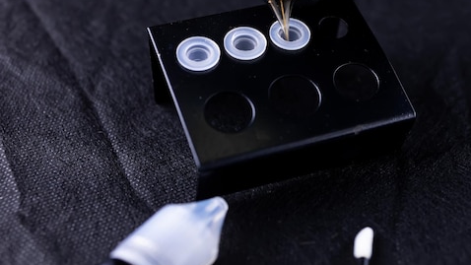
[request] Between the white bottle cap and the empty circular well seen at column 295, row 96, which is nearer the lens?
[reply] The white bottle cap, it seems.
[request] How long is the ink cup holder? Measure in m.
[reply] About 0.065m, I think.
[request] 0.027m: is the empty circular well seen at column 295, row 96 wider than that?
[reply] no
